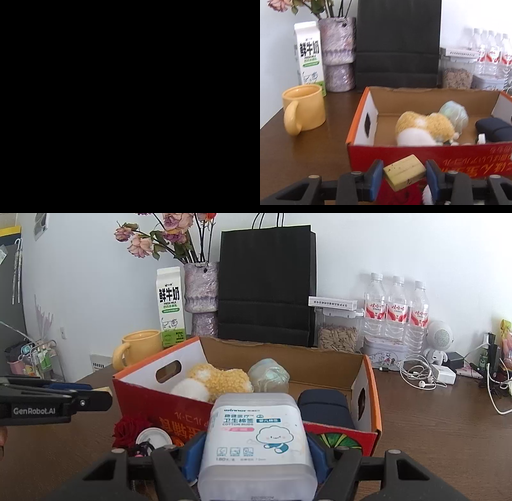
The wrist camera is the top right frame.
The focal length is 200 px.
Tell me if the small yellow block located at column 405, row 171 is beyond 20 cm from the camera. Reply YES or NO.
NO
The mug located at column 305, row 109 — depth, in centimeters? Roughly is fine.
Close to 37 cm.
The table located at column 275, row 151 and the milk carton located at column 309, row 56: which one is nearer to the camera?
Closer: the table
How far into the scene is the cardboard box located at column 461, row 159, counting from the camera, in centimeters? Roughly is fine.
The depth is 22 cm.
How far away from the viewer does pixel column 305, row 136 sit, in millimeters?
About 374 mm.
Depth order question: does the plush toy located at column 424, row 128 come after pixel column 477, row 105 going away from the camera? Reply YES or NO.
NO
